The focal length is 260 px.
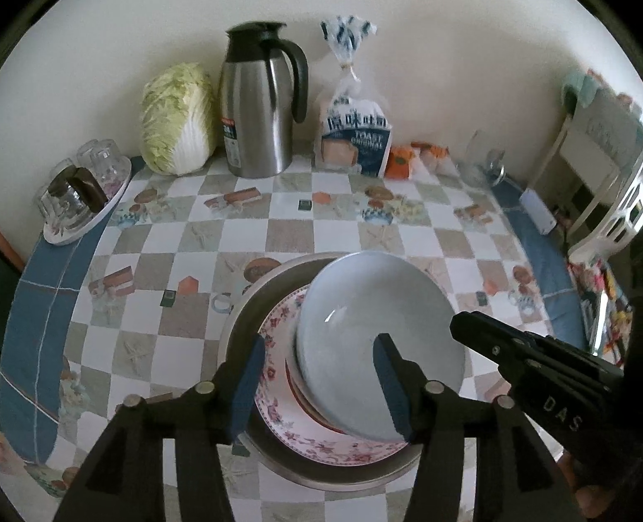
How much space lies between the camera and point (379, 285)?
6.48 inches

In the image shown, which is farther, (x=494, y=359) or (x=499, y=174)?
(x=499, y=174)

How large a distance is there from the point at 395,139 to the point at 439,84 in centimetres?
17.0

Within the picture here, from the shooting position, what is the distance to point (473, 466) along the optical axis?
18.9 cm

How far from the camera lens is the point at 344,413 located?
10.9cm

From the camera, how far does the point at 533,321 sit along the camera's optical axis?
314 mm

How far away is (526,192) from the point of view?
1.562 feet

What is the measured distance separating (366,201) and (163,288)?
0.342 metres

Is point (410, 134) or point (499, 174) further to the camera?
point (410, 134)

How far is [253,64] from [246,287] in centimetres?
32.3

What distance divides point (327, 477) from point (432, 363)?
0.129 meters

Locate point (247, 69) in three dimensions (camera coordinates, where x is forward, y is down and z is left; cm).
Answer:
(28.3, -28.3, 10.6)

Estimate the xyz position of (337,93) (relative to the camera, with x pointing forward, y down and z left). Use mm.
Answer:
(349, -275, -27)

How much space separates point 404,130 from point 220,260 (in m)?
0.465

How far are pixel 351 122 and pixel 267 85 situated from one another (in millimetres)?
145

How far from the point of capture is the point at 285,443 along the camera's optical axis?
6.52 inches

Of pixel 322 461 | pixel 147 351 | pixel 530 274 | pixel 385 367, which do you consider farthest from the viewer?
pixel 530 274

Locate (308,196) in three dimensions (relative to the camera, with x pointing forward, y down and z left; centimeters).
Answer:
(41.1, -10.6, 2.2)

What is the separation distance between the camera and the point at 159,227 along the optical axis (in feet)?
1.156

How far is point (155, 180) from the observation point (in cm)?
41.8

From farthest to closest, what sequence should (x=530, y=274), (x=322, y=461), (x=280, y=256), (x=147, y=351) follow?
(x=530, y=274)
(x=280, y=256)
(x=147, y=351)
(x=322, y=461)

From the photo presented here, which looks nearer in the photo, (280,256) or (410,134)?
(280,256)

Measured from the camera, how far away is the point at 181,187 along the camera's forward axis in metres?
0.409
